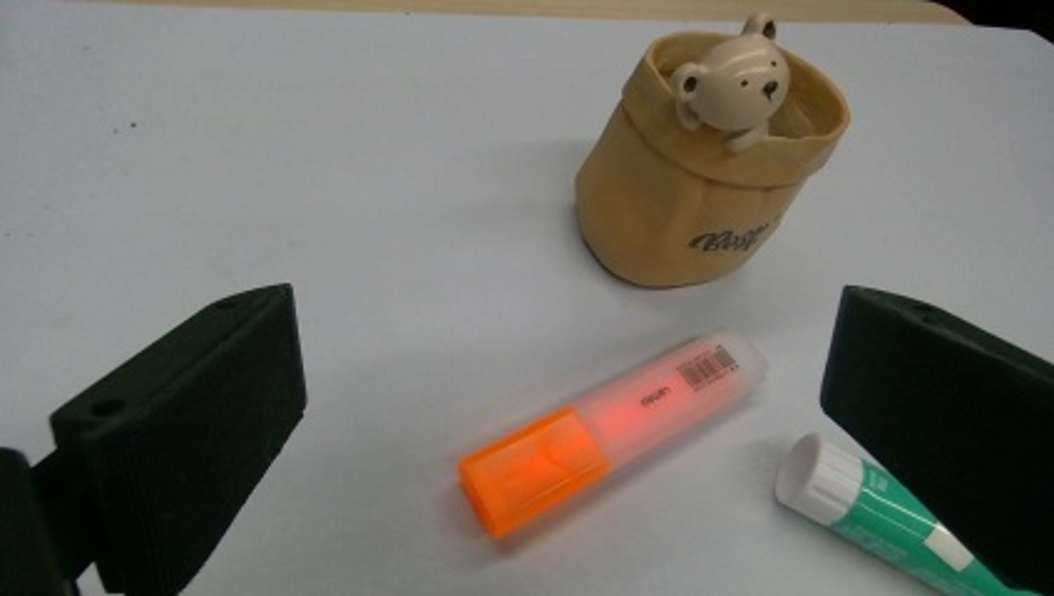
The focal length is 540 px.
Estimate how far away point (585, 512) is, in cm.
16.6
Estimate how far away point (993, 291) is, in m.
0.27
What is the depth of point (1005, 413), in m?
0.07
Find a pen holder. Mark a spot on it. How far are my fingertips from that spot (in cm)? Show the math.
Where the fingertips would meet: pixel (575, 307), depth ≈ 11.2 cm
Pen holder: pixel (709, 175), depth ≈ 17.7 cm
Forward = object depth − fingertip depth = 17.7 − 11.2 = 6.5 cm
Right of the fingertips ≈ 5.0 cm
Down from the fingertips ≈ -4.2 cm
Distance = √(forward² + right² + down²) = √(6.5² + 5.0² + (-4.2)²) = 9.2 cm
